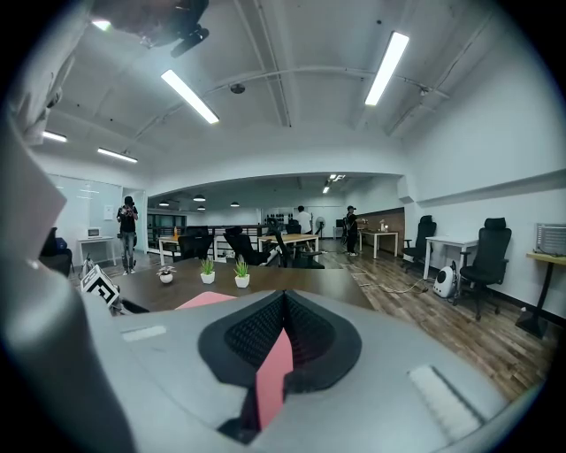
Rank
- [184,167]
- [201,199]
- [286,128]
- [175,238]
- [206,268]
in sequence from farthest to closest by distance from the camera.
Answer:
[201,199], [184,167], [286,128], [175,238], [206,268]

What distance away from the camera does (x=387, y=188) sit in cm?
323.7

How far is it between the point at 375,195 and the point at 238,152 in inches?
170.50

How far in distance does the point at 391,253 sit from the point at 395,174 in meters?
2.263

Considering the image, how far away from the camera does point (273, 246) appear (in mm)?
4127

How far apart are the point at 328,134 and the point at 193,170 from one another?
11.638 ft

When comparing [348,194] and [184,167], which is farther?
[348,194]

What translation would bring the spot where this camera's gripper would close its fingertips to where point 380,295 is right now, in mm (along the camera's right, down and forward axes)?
(1303, 955, 1373)

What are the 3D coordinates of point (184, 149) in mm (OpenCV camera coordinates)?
(-3016, -2180, 3062)

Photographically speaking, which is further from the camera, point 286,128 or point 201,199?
point 201,199

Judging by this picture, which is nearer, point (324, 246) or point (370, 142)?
point (370, 142)

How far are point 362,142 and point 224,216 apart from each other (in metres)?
4.866

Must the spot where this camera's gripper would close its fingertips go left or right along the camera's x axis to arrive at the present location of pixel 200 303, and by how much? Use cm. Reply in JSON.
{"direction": "left", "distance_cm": 29.6}

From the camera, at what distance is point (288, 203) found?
4.859m

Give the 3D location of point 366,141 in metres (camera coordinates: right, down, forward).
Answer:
(1.779, -1.825, 2.438)

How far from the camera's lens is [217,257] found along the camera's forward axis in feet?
9.271

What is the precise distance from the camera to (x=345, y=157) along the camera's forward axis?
2.547 meters

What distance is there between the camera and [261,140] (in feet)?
9.141

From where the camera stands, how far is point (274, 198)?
4833 millimetres

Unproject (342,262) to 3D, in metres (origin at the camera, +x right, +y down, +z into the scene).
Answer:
(1.416, 0.997, 3.155)

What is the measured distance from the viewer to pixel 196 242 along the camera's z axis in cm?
160.0

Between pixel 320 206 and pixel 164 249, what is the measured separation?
549.9 centimetres

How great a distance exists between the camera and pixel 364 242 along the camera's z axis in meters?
5.088

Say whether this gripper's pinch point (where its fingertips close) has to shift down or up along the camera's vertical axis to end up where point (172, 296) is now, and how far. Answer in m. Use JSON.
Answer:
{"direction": "down", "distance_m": 0.235}

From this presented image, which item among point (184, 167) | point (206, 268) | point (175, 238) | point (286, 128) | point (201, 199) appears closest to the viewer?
point (206, 268)

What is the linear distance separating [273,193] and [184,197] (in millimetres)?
3538

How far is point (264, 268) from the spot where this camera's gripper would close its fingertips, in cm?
75.8
